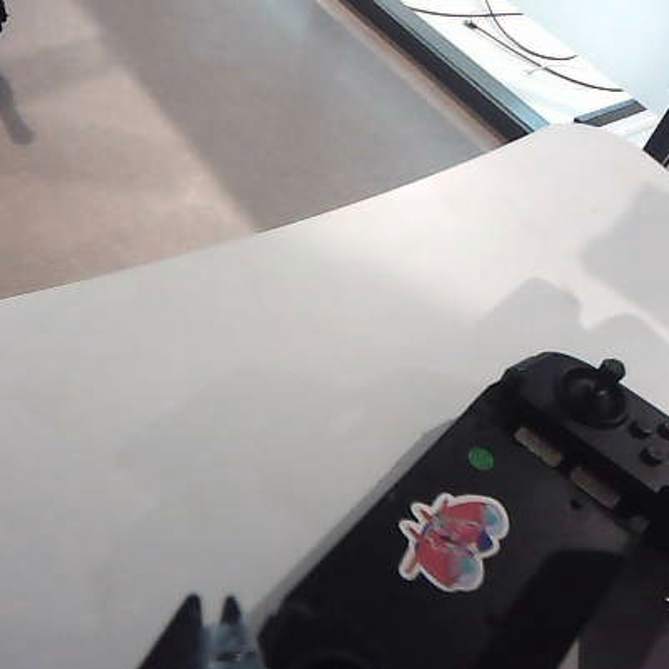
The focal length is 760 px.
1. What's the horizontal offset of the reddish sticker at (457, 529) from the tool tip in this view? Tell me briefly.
3 in to the right, more or less.
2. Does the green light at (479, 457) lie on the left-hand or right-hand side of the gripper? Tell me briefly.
Confirmed: right.
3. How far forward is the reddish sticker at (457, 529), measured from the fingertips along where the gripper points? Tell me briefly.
6 in forward.
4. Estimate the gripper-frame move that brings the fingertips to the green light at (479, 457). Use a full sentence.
Go 3 in to the right, 5 in down and 7 in forward.
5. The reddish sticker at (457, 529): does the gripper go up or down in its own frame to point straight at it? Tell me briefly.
You'd move down.
